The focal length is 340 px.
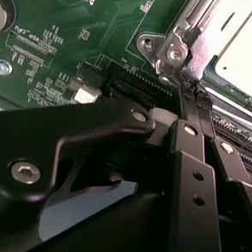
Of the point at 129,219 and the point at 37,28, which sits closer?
the point at 129,219

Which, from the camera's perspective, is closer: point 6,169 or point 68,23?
point 6,169

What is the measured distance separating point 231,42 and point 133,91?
0.160ft

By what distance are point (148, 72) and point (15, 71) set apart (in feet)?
0.209

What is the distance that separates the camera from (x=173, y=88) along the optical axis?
0.518 ft

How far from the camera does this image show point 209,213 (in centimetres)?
7.9

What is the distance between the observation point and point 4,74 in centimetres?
16.7

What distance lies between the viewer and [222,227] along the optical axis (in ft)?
0.286

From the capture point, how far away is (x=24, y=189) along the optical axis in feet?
0.228

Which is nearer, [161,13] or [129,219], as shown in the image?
[129,219]

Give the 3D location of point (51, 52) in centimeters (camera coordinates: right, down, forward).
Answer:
(-3.4, -3.4, 15.9)

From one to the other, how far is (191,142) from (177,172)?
24 millimetres

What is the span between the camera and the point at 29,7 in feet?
0.489

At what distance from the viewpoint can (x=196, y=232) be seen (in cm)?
7.1

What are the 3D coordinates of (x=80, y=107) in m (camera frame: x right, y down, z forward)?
(-0.013, -0.005, 0.102)

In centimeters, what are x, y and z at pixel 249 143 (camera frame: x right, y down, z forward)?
(6.4, 0.9, 16.8)

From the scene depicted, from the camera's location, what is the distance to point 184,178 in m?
0.088

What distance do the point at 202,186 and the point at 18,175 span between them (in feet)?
0.149

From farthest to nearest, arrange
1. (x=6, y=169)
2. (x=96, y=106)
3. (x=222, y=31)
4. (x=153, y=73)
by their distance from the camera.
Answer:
(x=153, y=73)
(x=222, y=31)
(x=96, y=106)
(x=6, y=169)

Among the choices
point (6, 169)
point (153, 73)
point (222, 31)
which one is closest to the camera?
point (6, 169)

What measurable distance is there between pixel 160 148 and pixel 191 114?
2.9 centimetres

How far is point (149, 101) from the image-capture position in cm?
15.9

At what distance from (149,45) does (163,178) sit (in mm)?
73
